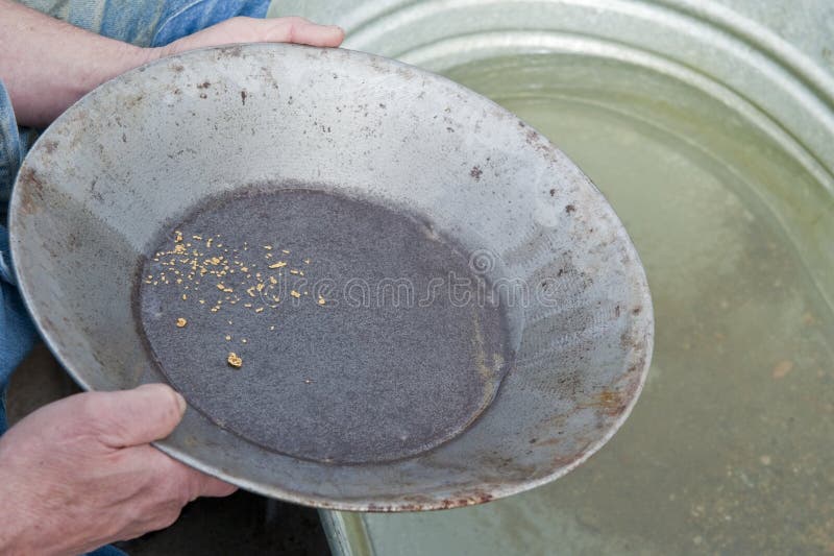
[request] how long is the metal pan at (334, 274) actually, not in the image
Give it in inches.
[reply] 14.2 in.
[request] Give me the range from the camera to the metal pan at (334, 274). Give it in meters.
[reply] 0.697 m.
